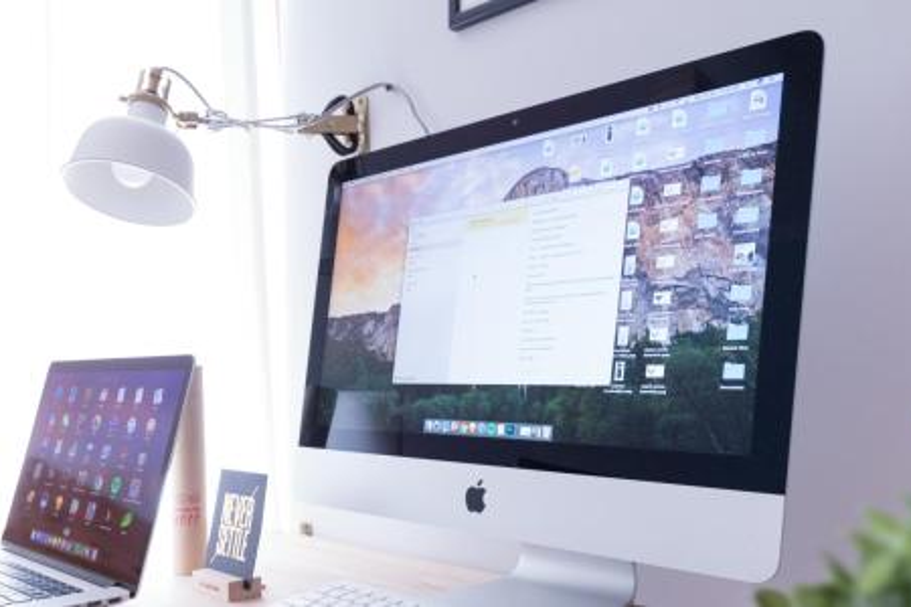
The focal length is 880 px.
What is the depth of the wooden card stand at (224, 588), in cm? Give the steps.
Edge pixels: (191, 579), (266, 591)
Actual span ≈ 7.9 cm
Apparent span = sqrt((266 - 191)^2 + (591 - 579)^2) = 76 px
Depth = focal length * actual span / apparent span = 880 * 7.9 / 76 = 91.5 cm
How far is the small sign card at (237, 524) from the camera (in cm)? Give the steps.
Edge pixels: (244, 470), (228, 575)
Actual span ≈ 11.6 cm
Apparent span = sqrt((244 - 228)^2 + (575 - 470)^2) = 106 px
Depth = focal length * actual span / apparent span = 880 * 11.6 / 106 = 96.3 cm
